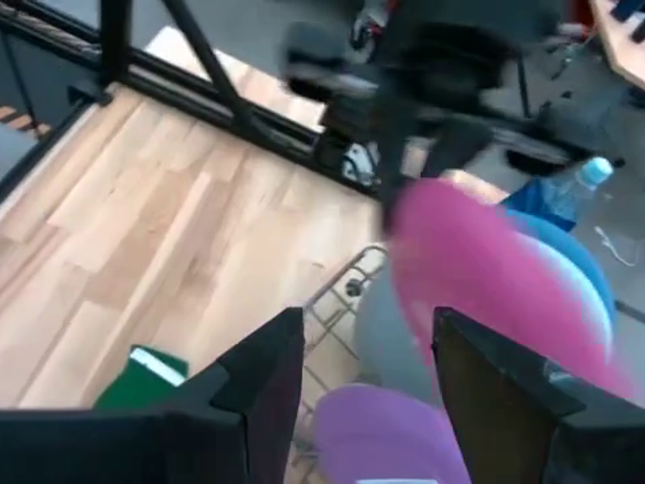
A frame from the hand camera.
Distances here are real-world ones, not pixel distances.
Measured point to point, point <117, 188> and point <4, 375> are 0.262 metres apart.
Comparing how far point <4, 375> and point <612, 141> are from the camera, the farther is point <612, 141>.
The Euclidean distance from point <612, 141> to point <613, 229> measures 0.762 metres.
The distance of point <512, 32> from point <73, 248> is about 0.524 metres.
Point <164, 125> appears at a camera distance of 0.677 metres.
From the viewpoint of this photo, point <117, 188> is 0.592 metres away.
